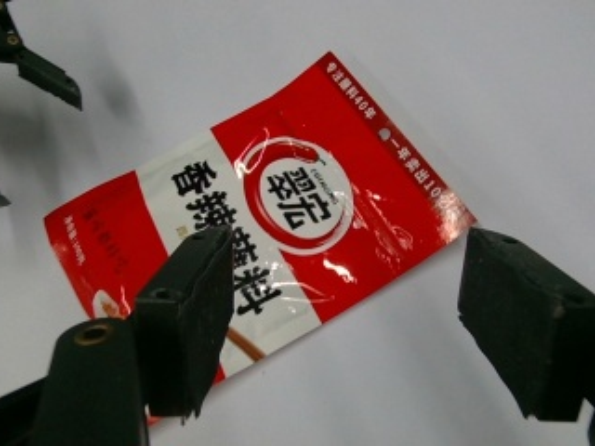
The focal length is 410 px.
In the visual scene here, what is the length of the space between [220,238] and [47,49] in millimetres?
359

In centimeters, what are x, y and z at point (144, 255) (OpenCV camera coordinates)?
(-9.0, 1.9, 23.9)

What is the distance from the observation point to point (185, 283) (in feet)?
0.242

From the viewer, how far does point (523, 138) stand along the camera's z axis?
25.3 cm

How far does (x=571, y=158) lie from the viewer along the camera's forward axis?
242mm

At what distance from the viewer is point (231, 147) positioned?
27.4 cm

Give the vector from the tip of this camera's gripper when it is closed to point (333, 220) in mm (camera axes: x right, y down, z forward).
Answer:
(10, -8, 133)

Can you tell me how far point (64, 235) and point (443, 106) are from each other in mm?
260

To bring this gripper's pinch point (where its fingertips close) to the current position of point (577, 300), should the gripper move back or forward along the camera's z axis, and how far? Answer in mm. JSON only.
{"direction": "back", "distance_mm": 46}

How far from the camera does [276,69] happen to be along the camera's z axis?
303 millimetres

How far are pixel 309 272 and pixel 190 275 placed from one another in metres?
0.161

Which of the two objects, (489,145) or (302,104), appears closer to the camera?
(489,145)

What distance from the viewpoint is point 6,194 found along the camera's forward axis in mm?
294

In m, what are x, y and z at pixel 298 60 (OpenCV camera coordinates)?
(0.001, -0.123, 0.304)

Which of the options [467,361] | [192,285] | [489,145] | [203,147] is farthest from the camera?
[203,147]

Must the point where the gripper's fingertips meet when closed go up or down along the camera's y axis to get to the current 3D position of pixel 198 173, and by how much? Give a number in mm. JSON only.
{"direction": "up", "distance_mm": 39}

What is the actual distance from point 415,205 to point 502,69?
128 mm

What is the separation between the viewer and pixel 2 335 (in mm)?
251

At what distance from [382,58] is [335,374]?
22.0 centimetres

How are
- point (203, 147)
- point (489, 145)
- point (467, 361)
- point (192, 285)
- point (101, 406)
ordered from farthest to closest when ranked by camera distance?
point (203, 147) → point (489, 145) → point (467, 361) → point (192, 285) → point (101, 406)

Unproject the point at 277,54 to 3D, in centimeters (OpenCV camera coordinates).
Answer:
(-1.5, -12.9, 31.0)

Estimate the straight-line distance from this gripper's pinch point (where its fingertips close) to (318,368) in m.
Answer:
0.126

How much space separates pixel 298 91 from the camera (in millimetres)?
286

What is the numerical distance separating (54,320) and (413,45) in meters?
0.305

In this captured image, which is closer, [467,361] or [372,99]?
[467,361]

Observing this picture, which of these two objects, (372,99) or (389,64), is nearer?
(372,99)

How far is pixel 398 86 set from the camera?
283 mm
